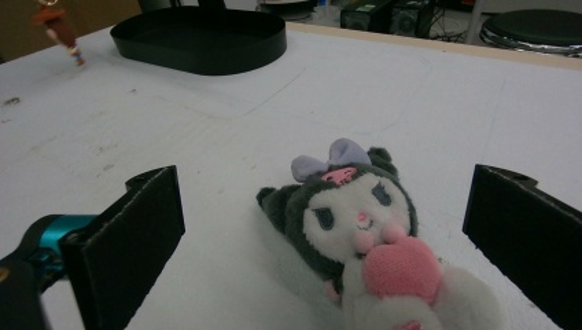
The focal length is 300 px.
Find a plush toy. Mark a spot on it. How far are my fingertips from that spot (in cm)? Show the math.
Where the fingertips would meet: at (314, 182), depth ≈ 11.2 cm
Plush toy: at (345, 215), depth ≈ 13.3 cm
Ahead = object depth - fingertip depth = 13.3 - 11.2 = 2.1 cm
Right of the fingertips ≈ 1.5 cm
Down from the fingertips ≈ 1.6 cm
Straight-line distance = √(ahead² + right² + down²) = √(2.1² + 1.5² + 1.6²) = 3.0 cm
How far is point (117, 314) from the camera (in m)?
0.061
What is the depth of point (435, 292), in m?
0.103
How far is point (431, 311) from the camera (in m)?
0.098
